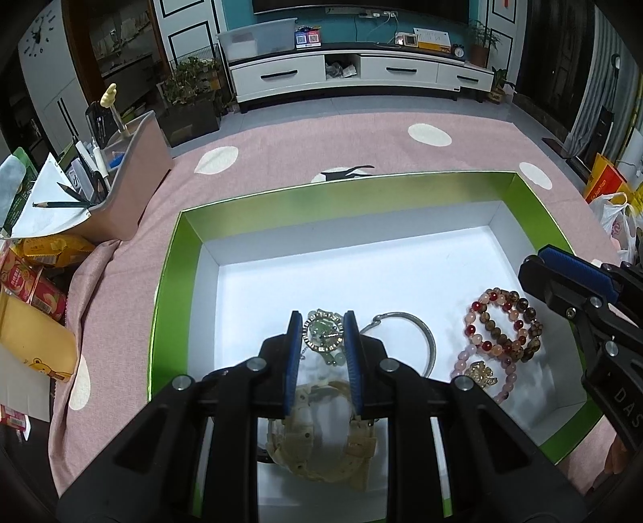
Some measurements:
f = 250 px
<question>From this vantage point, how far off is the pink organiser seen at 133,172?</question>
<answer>23.5 cm.</answer>
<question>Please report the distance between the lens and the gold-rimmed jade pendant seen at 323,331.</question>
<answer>16.4 cm.</answer>
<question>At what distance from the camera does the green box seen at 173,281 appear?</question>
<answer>13.0 cm.</answer>
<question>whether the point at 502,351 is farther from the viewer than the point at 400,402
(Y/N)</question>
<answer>Y.</answer>
